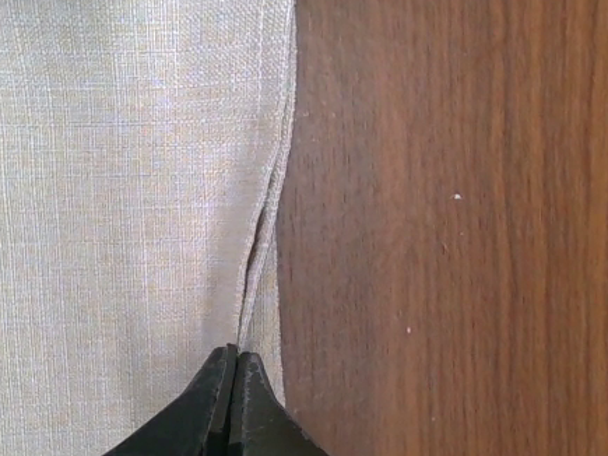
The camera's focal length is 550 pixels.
Does pixel x=516, y=252 sit beyond the 440 millimeters mark from the camera? (Y/N) Answer: N.
Depth ordering question: pixel x=371, y=86 in front of pixel x=77, y=101 relative to the camera? (Y/N) Answer: N.
Pixel x=597, y=361 or pixel x=269, y=168: which one is nearer the camera? Tell me briefly. Answer: Between pixel x=597, y=361 and pixel x=269, y=168, the one closer to the camera is pixel x=269, y=168.
Need the farther of pixel x=513, y=224 and pixel x=67, y=453 from the camera. Tell me briefly. Answer: Out of pixel x=513, y=224 and pixel x=67, y=453, the one further from the camera is pixel x=513, y=224.
how far is it pixel x=269, y=168 to pixel x=516, y=252
[mm] Tell me briefly. Answer: The distance from pixel x=269, y=168 to pixel x=516, y=252 is 95 millimeters.
Let me check the distance from pixel x=371, y=86 to pixel x=77, y=101. [mm] Tell me briefly. Answer: The straight-line distance between pixel x=371, y=86 and pixel x=77, y=101 is 92 millimeters.
